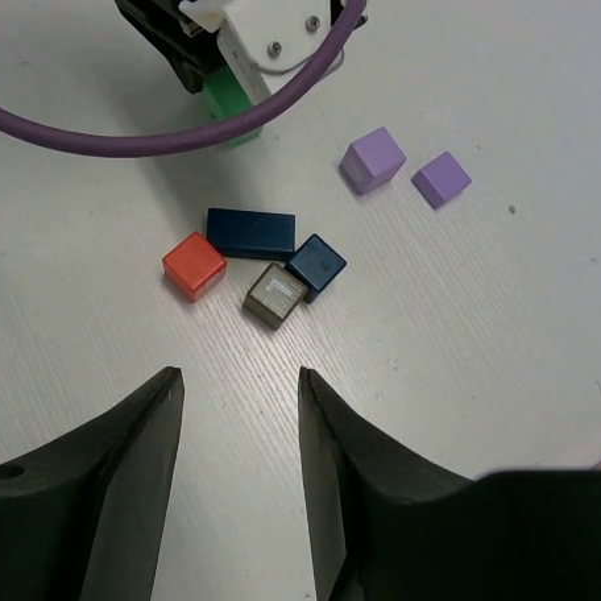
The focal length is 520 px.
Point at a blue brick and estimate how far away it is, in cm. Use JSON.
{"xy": [239, 233], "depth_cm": 34.7}
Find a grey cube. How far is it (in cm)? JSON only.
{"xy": [277, 293], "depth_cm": 32.6}
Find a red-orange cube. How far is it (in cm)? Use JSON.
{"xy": [195, 266], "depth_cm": 32.2}
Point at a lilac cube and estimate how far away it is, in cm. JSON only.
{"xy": [373, 158], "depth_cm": 35.3}
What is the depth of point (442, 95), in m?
0.406
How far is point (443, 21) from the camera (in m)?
0.421
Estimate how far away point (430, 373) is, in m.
0.357
